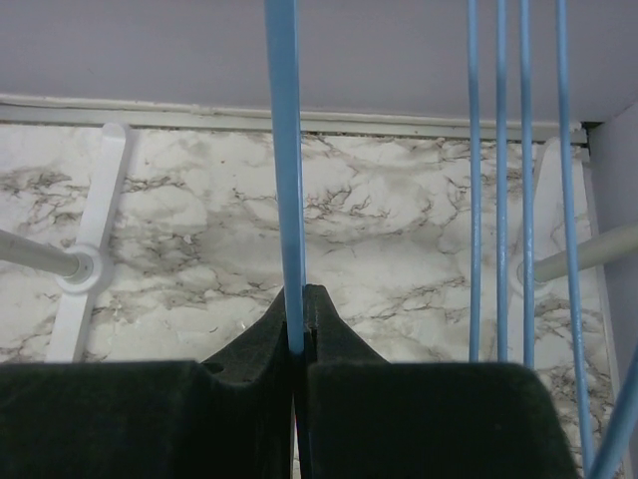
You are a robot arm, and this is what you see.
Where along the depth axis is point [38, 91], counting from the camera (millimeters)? about 507 mm
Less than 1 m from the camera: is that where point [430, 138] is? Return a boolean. true
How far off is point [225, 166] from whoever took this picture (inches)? about 19.7 in
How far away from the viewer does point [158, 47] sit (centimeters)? about 42.2 cm
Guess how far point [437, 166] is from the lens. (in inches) about 20.2 in
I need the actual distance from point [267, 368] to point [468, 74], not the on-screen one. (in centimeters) about 44.3 cm
